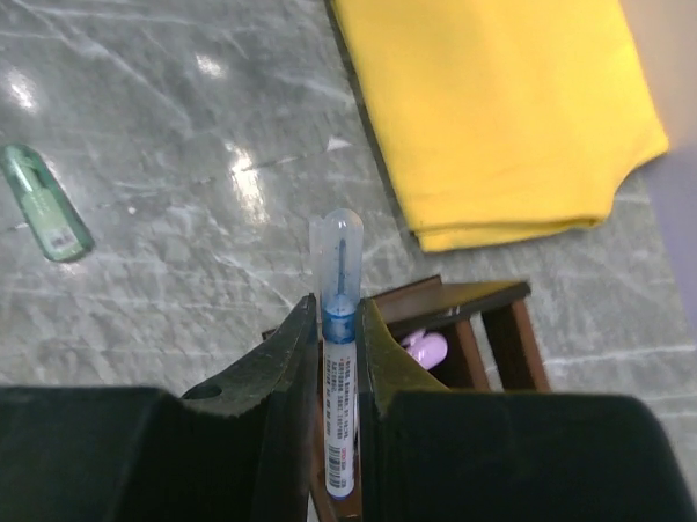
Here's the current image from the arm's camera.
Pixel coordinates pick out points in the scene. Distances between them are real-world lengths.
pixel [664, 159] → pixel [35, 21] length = 53 centimeters
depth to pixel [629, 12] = 40 centimeters
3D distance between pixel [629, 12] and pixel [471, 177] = 23 centimeters
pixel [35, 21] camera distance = 32 centimeters
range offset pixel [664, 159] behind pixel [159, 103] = 8 centimeters
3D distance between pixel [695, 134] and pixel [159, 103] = 44 centimeters
